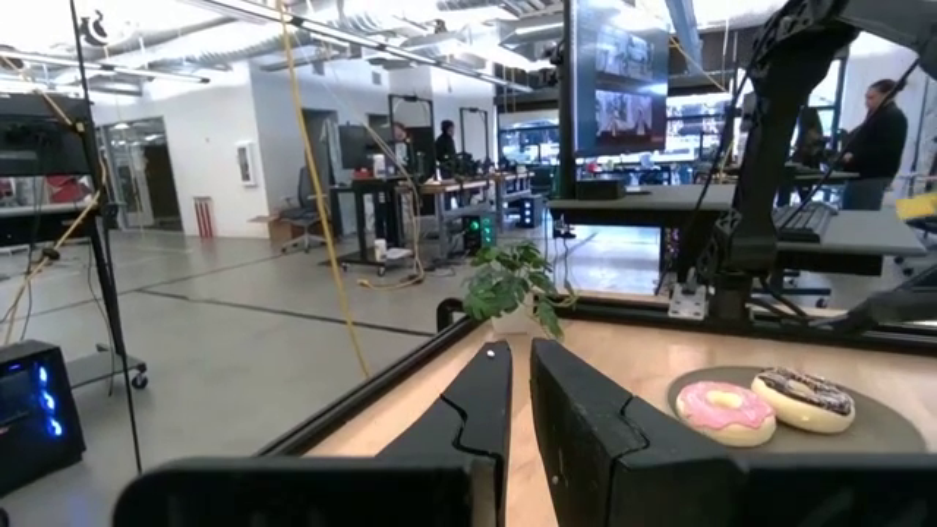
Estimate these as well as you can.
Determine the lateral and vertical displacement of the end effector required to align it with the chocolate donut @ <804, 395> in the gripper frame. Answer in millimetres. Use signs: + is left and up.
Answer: (-290, -199)
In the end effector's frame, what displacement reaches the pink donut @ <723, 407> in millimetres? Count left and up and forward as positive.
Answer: (-216, -207, 260)
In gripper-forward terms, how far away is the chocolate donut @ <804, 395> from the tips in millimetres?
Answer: 265
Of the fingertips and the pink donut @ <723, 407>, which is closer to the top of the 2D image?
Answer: the fingertips
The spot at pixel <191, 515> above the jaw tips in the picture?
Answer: no
